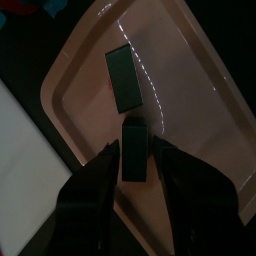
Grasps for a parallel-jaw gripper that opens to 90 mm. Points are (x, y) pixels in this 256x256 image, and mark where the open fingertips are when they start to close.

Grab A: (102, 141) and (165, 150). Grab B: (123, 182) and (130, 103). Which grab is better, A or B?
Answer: A

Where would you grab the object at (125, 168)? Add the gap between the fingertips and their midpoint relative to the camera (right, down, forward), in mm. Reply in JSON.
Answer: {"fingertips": [[111, 145], [156, 145]], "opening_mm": 43, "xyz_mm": [4, 12, 148]}

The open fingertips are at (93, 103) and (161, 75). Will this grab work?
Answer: Yes

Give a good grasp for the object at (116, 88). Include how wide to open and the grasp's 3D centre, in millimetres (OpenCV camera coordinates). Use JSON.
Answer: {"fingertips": [[103, 92], [148, 73]], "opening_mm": 43, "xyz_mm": [-3, -31, 142]}

